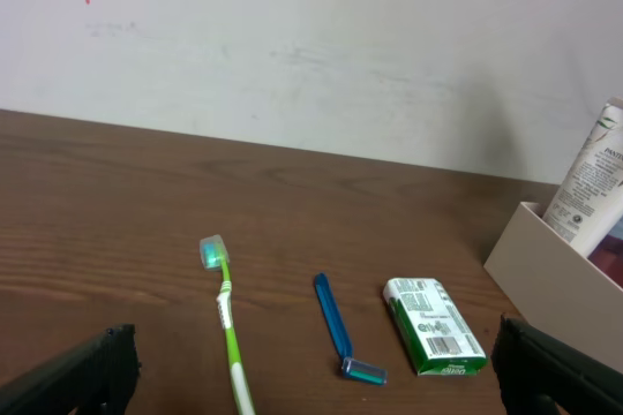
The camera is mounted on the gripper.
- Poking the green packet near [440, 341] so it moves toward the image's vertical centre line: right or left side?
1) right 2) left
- 1)
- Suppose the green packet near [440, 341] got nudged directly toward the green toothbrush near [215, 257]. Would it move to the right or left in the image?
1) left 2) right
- 1)
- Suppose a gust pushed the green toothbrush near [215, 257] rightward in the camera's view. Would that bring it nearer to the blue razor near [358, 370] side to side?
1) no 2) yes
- 2)
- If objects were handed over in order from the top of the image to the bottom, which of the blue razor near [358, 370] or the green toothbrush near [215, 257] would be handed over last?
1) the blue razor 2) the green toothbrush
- 1)
